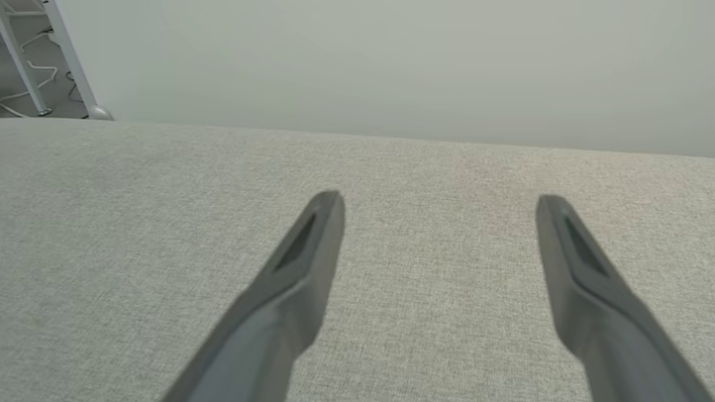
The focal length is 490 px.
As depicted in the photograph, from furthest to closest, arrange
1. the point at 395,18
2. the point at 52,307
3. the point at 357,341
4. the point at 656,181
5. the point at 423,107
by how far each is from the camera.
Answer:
the point at 423,107, the point at 395,18, the point at 656,181, the point at 52,307, the point at 357,341

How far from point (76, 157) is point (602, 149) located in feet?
1.96

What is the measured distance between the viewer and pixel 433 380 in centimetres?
25.1

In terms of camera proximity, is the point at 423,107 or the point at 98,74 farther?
the point at 98,74

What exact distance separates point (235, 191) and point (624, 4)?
46.1 cm

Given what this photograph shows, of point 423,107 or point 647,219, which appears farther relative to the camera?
point 423,107

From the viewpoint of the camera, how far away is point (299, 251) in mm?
94

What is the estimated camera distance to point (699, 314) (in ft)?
0.86

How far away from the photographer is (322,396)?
254 millimetres

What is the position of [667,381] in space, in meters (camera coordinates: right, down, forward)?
(0.041, 0.024, 0.061)

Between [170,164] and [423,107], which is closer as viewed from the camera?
[170,164]

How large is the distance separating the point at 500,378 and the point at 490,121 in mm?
455

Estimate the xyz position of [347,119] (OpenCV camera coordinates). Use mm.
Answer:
(-15, -121, 720)

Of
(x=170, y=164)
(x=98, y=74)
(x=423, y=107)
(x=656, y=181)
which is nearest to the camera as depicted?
(x=656, y=181)

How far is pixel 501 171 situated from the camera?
0.41 metres

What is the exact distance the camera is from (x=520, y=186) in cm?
38.5

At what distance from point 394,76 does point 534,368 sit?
18.84 inches

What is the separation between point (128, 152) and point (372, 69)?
1.053ft

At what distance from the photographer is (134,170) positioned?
0.45m

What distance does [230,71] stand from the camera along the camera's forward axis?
74.1cm

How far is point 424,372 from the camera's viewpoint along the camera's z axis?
25.6cm

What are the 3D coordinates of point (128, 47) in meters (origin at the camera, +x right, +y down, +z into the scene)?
(-0.351, -0.239, 0.778)

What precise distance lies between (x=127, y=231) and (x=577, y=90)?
1.678 feet
